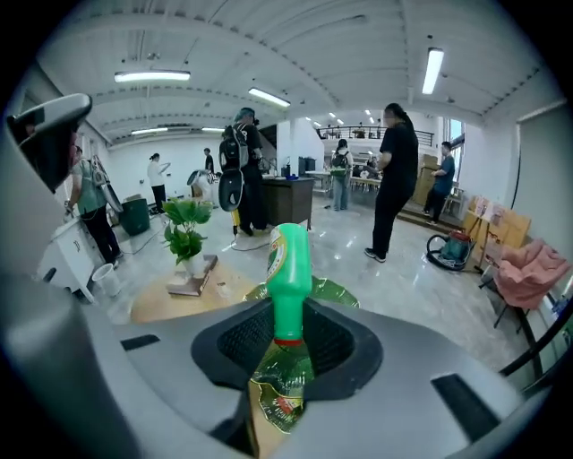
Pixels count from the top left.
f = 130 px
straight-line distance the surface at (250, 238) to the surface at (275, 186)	0.79 m
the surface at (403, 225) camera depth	2.26 m
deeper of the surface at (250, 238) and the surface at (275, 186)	The surface at (250, 238)
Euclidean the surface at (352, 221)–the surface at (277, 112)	4.23 m
